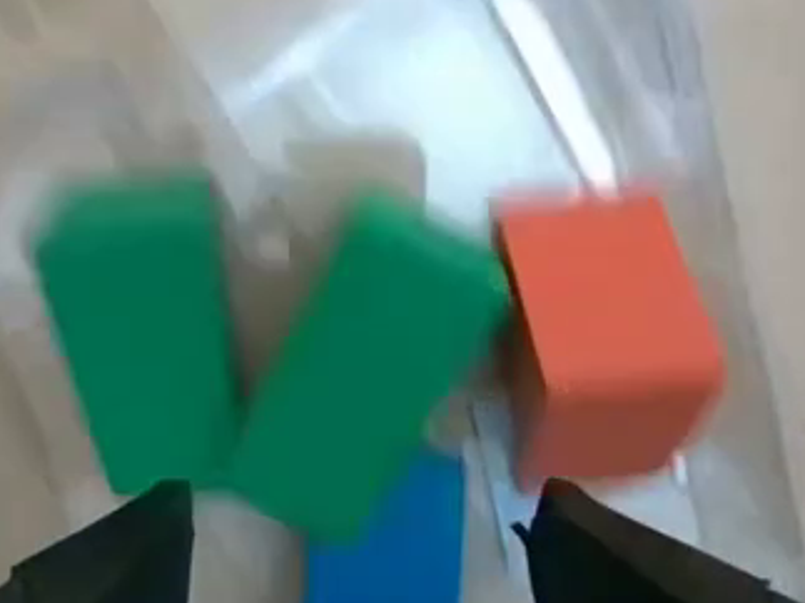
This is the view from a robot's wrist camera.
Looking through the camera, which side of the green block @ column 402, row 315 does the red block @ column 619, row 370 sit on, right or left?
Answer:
Right.
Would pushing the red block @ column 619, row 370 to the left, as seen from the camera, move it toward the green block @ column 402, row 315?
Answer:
Yes.
